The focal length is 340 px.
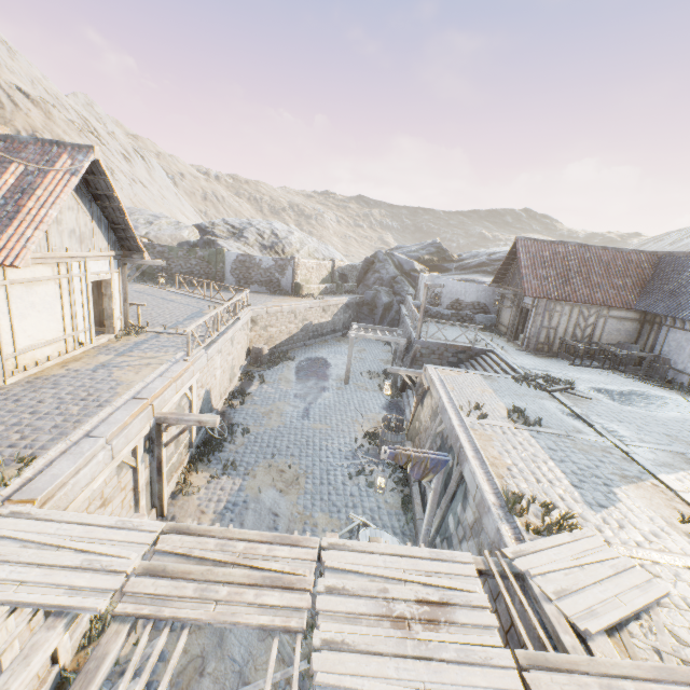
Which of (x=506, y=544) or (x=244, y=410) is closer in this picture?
(x=506, y=544)

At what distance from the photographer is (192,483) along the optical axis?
10305 mm

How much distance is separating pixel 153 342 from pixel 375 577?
38.9ft

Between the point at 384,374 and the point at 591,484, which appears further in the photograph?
the point at 384,374

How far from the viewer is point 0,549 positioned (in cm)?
402

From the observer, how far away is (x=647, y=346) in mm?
17359

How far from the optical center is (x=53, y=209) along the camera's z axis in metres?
8.24

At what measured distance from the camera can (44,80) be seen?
6762 cm

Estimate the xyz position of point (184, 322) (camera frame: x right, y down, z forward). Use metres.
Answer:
(-7.53, -1.04, 16.23)

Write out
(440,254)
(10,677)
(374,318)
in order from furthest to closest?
1. (440,254)
2. (374,318)
3. (10,677)

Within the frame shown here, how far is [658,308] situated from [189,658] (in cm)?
2132

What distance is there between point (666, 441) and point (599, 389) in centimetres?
417

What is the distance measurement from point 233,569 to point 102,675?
1347 mm

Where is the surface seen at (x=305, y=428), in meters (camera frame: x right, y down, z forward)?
(-1.66, 3.53, 14.59)

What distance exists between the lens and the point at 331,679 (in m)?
3.16

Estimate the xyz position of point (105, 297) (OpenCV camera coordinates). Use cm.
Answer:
(-872, -174, 1254)

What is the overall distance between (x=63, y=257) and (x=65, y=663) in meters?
9.39

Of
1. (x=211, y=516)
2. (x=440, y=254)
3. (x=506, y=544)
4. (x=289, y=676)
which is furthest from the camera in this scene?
(x=440, y=254)

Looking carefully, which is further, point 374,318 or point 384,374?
point 374,318

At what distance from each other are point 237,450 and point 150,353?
455 cm

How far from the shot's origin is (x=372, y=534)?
23.5ft

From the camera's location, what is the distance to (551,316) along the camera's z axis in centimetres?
1805

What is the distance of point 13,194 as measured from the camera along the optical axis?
27.4 feet
